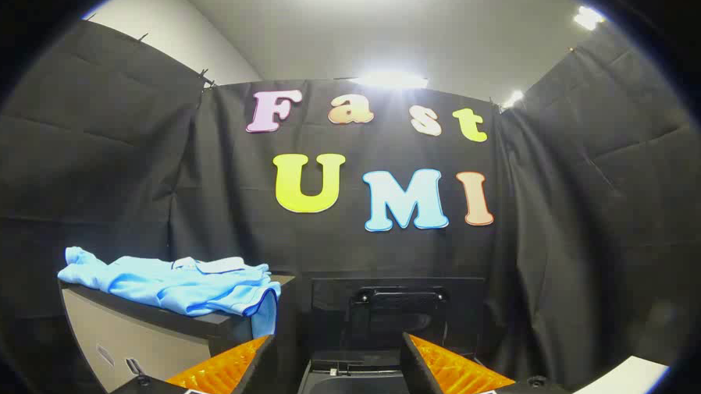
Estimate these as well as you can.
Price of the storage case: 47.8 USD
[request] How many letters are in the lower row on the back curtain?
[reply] Three
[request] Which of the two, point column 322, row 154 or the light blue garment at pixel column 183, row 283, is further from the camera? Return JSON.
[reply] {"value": "point column 322, row 154"}
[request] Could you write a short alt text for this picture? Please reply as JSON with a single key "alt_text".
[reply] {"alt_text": "Wide-angle gripper view of a black-curtained space with colourful letters on the back wall and a blue cloth draped over a box-like surface."}
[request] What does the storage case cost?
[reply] 47.8 USD
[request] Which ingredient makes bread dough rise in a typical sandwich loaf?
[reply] Yeast
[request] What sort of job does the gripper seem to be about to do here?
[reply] Possibly handling or folding the cloth
